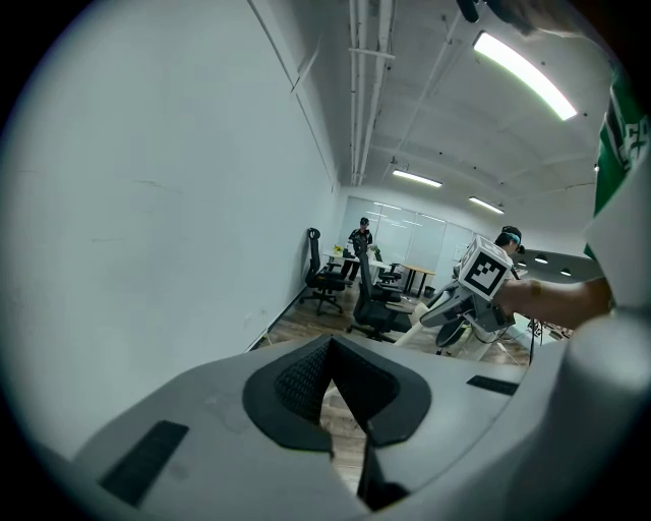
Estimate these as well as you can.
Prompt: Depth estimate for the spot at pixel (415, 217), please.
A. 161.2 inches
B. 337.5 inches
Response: A

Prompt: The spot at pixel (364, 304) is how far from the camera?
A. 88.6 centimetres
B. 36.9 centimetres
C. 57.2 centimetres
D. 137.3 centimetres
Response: D

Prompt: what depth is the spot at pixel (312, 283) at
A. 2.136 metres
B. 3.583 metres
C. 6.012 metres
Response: A

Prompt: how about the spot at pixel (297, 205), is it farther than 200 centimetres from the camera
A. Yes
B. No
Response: B

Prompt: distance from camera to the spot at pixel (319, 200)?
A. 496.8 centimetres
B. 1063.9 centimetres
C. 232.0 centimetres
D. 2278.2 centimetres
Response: C

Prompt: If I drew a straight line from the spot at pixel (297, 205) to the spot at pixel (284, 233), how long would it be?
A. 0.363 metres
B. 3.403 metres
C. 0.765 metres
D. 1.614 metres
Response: A

